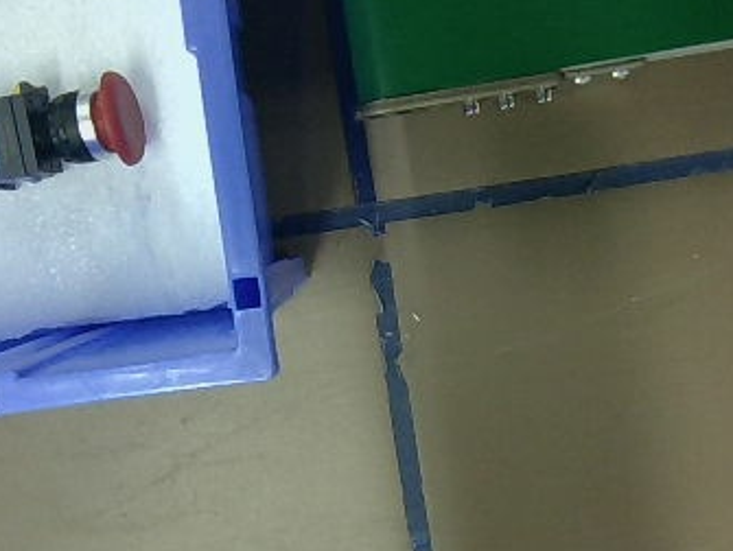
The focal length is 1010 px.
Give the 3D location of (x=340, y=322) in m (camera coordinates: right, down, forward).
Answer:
(-0.012, 0.022, 0.475)

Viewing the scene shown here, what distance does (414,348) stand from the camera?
0.474m

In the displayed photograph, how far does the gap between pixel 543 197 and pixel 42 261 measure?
227 millimetres

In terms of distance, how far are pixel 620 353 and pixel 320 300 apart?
142 mm

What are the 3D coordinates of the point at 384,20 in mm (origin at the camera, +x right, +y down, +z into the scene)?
(7, -100, 398)

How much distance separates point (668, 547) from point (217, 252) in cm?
25.3

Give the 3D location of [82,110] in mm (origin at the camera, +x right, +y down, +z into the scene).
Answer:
(-115, -67, 414)

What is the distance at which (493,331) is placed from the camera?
47.3 cm

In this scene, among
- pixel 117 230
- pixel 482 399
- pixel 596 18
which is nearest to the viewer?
pixel 596 18

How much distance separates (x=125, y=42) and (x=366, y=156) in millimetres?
117

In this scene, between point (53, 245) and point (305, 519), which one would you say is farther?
point (305, 519)

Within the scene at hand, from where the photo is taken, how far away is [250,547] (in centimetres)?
48.3

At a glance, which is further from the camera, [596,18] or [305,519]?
[305,519]

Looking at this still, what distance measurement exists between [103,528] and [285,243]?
0.162 m

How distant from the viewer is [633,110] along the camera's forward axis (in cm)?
46.4

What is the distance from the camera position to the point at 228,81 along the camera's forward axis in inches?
13.31

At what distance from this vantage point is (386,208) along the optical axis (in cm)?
47.1

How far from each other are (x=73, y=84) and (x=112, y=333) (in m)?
0.111

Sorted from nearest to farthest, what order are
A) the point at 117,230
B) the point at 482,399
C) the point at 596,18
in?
the point at 596,18 < the point at 117,230 < the point at 482,399

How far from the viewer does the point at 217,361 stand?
342 millimetres

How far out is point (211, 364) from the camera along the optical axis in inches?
13.48

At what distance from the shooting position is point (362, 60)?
0.403 m

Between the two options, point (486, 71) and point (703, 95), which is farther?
point (703, 95)
